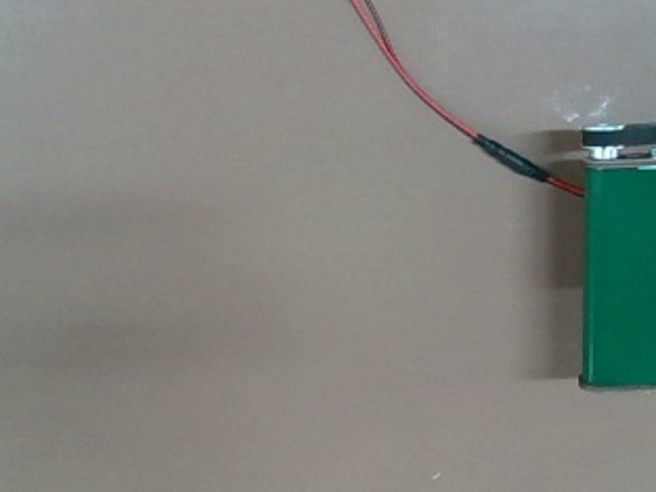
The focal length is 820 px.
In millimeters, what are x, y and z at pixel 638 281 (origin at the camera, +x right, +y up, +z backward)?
(203, -23, -531)

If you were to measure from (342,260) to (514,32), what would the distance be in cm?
20.4

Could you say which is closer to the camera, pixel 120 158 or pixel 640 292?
pixel 640 292

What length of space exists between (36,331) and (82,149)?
148 millimetres

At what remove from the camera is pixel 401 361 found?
623mm

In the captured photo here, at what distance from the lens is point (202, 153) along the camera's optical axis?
58.9cm

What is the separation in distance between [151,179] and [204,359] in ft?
0.472

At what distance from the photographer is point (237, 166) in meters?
0.591

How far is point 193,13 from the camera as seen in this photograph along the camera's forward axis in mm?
566

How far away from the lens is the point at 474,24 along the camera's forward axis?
562 mm

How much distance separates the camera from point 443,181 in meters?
0.589

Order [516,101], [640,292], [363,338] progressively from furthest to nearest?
[363,338] → [516,101] → [640,292]

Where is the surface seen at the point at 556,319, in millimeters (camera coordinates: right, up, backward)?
(172, -55, -611)

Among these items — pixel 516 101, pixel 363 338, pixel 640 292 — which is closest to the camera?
pixel 640 292

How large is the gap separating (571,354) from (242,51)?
1.093 feet

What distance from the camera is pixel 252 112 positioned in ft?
1.907

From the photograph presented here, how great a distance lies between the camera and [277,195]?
0.595 m

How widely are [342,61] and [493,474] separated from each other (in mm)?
340

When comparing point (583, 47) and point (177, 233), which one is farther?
point (177, 233)

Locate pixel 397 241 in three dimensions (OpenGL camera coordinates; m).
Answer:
(0.051, 0.003, -0.601)

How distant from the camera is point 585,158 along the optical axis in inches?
20.68

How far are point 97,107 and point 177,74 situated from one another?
0.063m

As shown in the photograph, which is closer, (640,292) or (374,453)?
(640,292)
